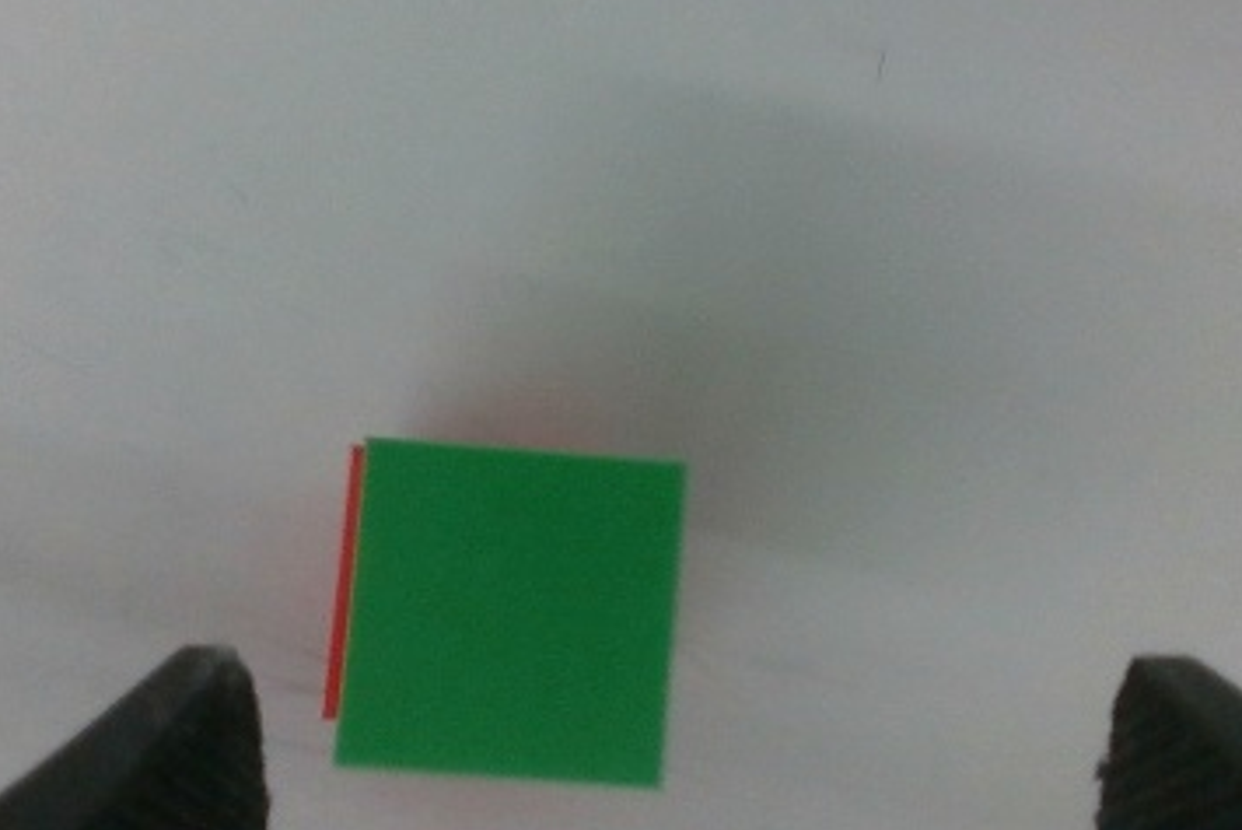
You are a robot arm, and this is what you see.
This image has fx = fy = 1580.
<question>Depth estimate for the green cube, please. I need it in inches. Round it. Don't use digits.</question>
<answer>Nine inches.</answer>
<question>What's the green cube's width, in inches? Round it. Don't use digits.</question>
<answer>Two inches.</answer>
